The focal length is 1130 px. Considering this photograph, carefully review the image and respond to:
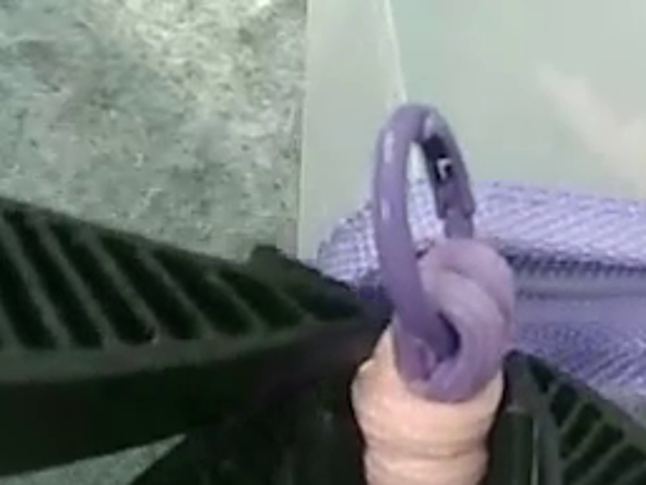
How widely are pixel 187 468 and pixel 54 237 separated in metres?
0.024

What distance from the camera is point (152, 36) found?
0.290 metres

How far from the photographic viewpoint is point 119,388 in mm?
94

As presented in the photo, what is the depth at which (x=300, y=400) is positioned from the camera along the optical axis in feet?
0.373

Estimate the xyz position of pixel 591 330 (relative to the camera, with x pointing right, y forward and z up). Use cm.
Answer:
(3.7, 15.2, -1.2)

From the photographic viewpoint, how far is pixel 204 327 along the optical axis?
102 mm

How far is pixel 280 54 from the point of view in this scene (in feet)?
0.947

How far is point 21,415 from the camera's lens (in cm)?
9.0

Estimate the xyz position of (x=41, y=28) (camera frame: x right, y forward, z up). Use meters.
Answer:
(-0.068, 0.290, 0.053)

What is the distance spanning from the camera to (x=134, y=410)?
9.6 cm

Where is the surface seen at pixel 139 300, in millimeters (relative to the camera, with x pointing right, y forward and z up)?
(-15, 101, -5)

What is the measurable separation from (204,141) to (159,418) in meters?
0.188

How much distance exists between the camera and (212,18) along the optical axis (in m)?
0.292

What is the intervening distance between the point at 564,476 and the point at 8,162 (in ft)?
0.672

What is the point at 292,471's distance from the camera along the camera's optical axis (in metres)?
0.107
